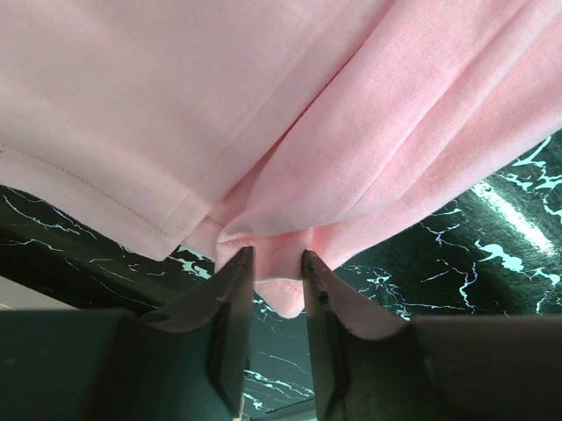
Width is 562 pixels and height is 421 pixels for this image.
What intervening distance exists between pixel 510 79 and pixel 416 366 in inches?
4.46

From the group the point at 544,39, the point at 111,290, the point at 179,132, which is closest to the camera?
the point at 544,39

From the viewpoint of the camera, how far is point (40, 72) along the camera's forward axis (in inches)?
4.94

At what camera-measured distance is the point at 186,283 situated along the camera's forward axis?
214 millimetres

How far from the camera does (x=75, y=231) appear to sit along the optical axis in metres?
0.191

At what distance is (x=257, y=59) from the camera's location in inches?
4.58

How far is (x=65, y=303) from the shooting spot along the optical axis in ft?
0.719

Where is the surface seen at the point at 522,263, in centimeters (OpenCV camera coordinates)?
(12.1, 2.5, 17.1)

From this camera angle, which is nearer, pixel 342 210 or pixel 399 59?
pixel 399 59

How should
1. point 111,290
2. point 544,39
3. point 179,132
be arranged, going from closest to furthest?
point 544,39 < point 179,132 < point 111,290

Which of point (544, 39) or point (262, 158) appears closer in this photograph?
point (544, 39)

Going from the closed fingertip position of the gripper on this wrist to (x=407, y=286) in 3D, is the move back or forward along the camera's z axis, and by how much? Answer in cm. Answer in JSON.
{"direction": "forward", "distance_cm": 4.4}

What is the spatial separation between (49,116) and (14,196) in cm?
6.9

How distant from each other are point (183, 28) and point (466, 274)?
0.577 ft

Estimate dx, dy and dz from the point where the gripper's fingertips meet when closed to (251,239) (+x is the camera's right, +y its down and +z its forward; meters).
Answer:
(-0.011, -0.008, 0.000)

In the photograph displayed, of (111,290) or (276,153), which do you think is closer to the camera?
(276,153)

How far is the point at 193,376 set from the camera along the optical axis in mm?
55

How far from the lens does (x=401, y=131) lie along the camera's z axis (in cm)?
11.3

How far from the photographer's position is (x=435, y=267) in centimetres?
18.0

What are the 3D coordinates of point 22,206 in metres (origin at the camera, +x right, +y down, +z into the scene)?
(-0.139, -0.004, 0.181)

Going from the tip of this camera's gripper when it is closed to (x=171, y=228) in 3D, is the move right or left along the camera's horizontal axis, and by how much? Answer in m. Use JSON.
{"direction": "left", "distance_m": 0.051}

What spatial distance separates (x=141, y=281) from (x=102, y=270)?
0.083 feet

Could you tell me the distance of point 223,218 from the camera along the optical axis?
161mm

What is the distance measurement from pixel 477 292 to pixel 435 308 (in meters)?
0.026

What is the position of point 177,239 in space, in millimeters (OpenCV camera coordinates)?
(-51, 12, 168)

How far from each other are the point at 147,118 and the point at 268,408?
1.088 feet

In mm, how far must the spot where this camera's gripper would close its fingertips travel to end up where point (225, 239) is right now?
25
